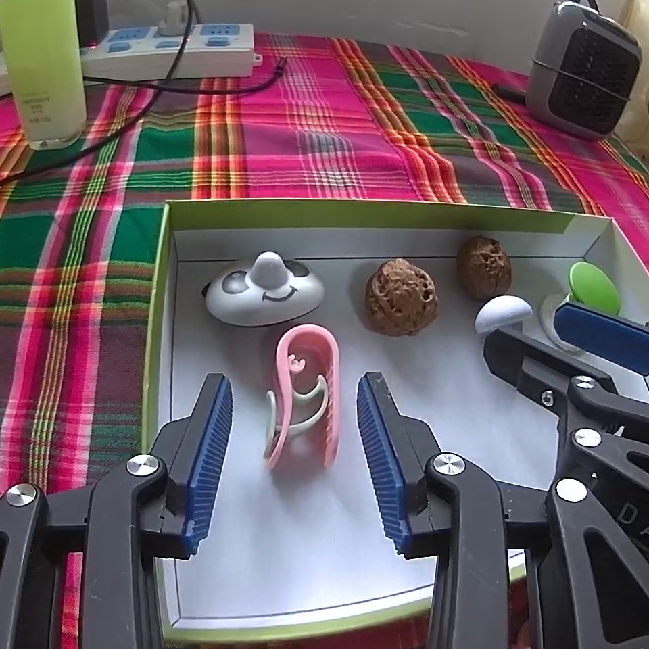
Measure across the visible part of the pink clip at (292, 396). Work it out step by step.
Real size ≈ 2.3 cm
Endpoints: (267, 395), (337, 399)
Size in the image = √((337 - 267)² + (399 - 395)²) = 70 px
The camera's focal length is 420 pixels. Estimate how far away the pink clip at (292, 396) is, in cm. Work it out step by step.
Depth = focal length × real size / size in the image = 420 × 2.3 / 70 = 13.8 cm
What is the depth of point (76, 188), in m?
0.21
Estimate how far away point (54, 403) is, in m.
0.13
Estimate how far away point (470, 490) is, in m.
0.07
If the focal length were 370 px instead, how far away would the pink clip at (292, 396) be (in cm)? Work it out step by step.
Depth = focal length × real size / size in the image = 370 × 2.3 / 70 = 12.2 cm
